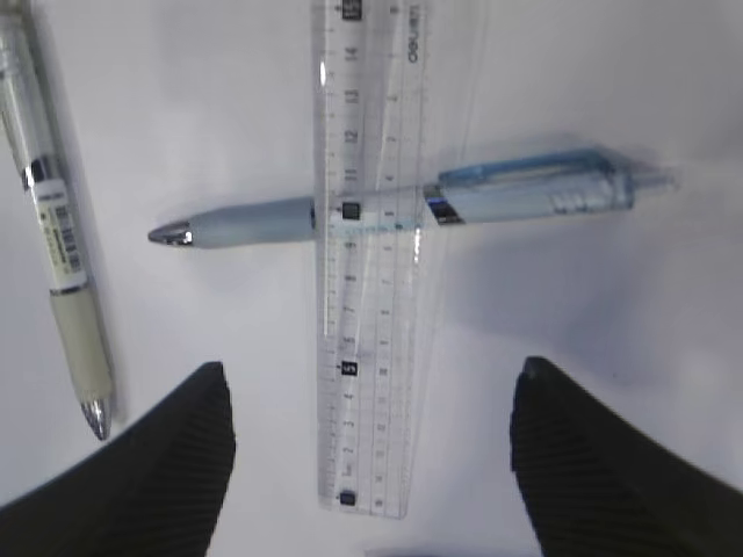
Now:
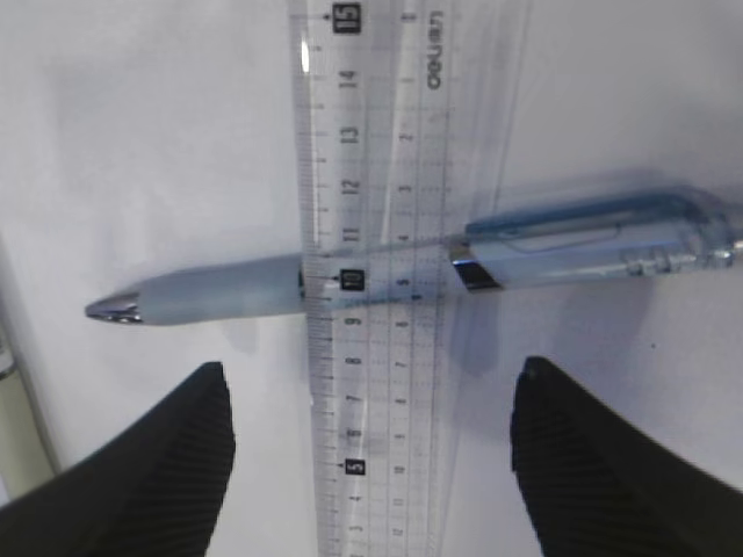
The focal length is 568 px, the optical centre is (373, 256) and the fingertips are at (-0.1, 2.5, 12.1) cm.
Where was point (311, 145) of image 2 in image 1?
[324, 103]
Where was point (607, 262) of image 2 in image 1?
[542, 204]
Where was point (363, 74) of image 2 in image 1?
[362, 51]
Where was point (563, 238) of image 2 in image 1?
[511, 185]
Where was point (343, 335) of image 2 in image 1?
[342, 257]
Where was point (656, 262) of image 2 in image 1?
[576, 204]
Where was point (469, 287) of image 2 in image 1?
[439, 221]
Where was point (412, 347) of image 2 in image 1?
[395, 267]
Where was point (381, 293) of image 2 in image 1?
[372, 222]
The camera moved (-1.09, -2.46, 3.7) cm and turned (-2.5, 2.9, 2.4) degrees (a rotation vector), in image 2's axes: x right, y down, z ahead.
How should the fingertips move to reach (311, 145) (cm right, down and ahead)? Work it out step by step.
Same point in image 1: (324, 103)
Lens distortion: small
With the camera's turn undone = (324, 103) rotated by (2.5, -2.9, -2.4) degrees = (287, 78)
Parallax in y = 78 - 145 = -67 px
Pixels from centre = 78 - 256 = -178 px
Depth = (focal length × move down - pixels from centre × move ahead) / parallax = (568 × (-2.46) - (-178) × 3.7) / (-67) = (-1397.28 - (-658.6)) / (-67) = -738.68 / (-67) = 11.0 cm
Right of the camera = (x - centre x) × depth / focal length = (311 - 373) × 11.0 / 568 = -1.2 cm
Down from the camera = (y - centre y) × depth / focal length = (145 - 256) × 11.0 / 568 = -2.1 cm
From the fingertips = (right, down, depth) - fingertips = (-1.2, -2.1, 11.0) - (-0.1, 2.5, 12.1) = (-1.1, -4.6, -1.1) cm
If I closed now, would that point be between the fingertips? no
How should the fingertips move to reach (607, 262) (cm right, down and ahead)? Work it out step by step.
Same point in image 1: (542, 204)
Lens distortion: small
With the camera's turn undone = (542, 204) rotated by (2.5, -2.9, -2.4) degrees = (509, 173)
Parallax in x = 509 - 607 = -98 px
Pixels from centre = 509 - 373 = 136 px
Depth = (focal length × move right - pixels from centre × move ahead) / parallax = (568 × (-1.09) - 136 × 3.7) / (-98) = (-619.12 - 503.2) / (-98) = -1122.32 / (-98) = 11.5 cm
Right of the camera = (x - centre x) × depth / focal length = (607 - 373) × 11.5 / 568 = 4.7 cm
Down from the camera = (y - centre y) × depth / focal length = (262 - 256) × 11.5 / 568 = 0.1 cm
From the fingertips = (right, down, depth) - fingertips = (4.7, 0.1, 11.5) - (-0.1, 2.5, 12.1) = (4.8, -2.4, -0.6) cm
If I closed now, would that point be between the fingertips? no
